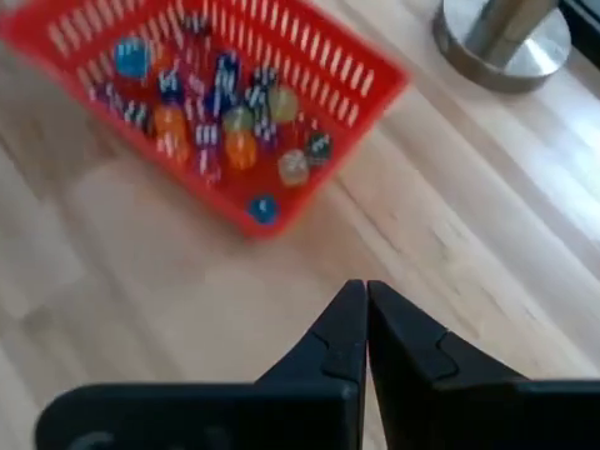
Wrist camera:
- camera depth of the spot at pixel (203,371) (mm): 194
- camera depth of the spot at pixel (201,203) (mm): 223
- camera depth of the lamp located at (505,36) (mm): 266
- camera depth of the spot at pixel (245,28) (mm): 237
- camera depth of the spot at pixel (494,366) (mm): 59
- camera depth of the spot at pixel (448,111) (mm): 262
